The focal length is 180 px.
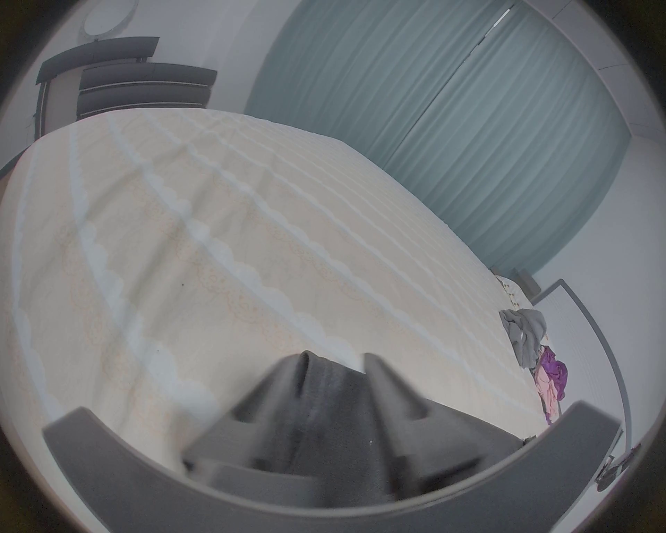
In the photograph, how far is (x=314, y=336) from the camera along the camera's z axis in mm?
120

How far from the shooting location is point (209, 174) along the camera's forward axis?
6.48 inches

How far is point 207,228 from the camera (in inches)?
4.91

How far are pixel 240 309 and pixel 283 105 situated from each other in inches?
78.96

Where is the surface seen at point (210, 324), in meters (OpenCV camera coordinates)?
(-0.070, 0.033, 0.089)

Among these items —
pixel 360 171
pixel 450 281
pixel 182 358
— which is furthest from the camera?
pixel 360 171

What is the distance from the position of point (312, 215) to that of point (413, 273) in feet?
0.57

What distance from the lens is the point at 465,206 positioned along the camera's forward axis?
1.20 meters

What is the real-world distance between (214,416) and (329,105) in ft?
6.02

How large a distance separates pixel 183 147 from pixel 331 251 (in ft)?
0.81

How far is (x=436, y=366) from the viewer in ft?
0.52

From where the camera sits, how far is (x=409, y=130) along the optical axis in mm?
1100

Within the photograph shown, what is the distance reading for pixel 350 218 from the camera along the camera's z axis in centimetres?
27.1

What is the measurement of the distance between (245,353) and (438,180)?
1.59m

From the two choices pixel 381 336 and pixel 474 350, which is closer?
pixel 381 336

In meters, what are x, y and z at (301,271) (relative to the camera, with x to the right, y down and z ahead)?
(-0.026, 0.004, 0.152)

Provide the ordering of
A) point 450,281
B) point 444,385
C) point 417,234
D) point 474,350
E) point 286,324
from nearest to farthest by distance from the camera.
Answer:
1. point 286,324
2. point 444,385
3. point 474,350
4. point 450,281
5. point 417,234

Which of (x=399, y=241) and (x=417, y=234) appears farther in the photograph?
(x=417, y=234)

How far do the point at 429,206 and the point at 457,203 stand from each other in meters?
0.23

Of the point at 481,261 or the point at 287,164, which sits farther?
the point at 481,261

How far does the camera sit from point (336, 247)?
0.20 metres

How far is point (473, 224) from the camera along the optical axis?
122.9 cm

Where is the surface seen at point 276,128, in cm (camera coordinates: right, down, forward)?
(-17.7, -43.5, 46.9)
